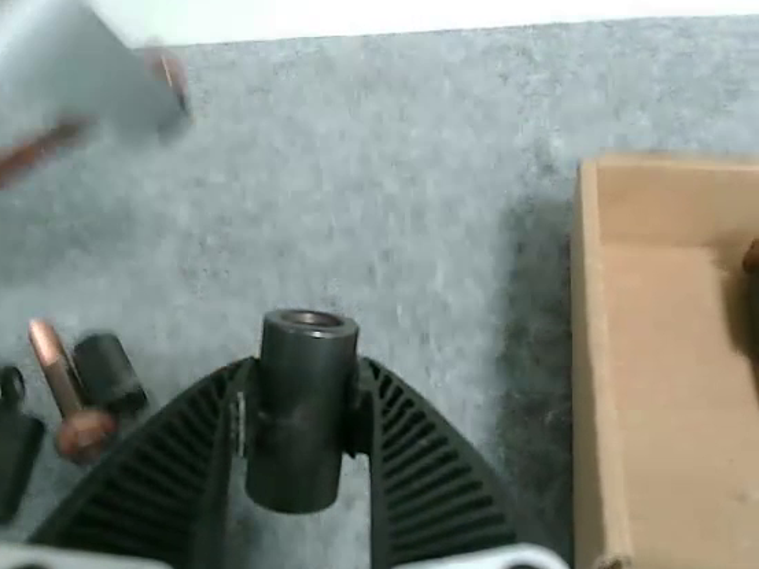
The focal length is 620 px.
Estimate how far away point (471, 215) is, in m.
0.275
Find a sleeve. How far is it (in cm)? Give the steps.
Pixel: (305, 351)
Edges: (285, 512), (315, 312)
Apparent span = sqrt((315 - 285)^2 + (512 - 312)^2) = 202 px
True span: about 4.0 cm
Distance = focal length * true span / apparent span = 620 * 4.0 / 202 = 12.3 cm
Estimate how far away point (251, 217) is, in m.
0.290
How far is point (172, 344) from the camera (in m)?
0.241
